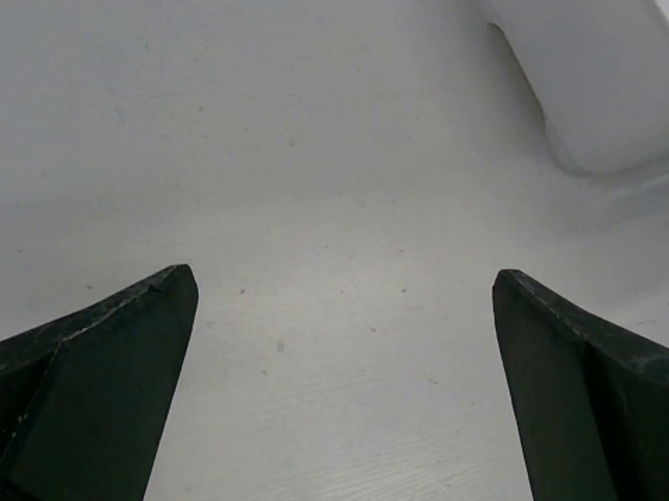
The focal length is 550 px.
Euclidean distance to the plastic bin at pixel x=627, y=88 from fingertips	31.3 cm
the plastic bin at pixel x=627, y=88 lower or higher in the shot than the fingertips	higher
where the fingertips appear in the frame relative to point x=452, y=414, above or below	above
